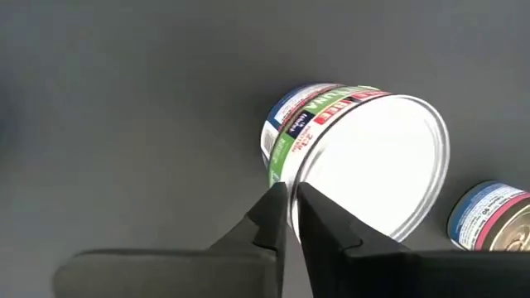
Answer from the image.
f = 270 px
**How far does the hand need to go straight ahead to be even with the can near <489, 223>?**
103 millimetres.

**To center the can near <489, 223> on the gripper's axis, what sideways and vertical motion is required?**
186 millimetres to the right, then 85 millimetres down.

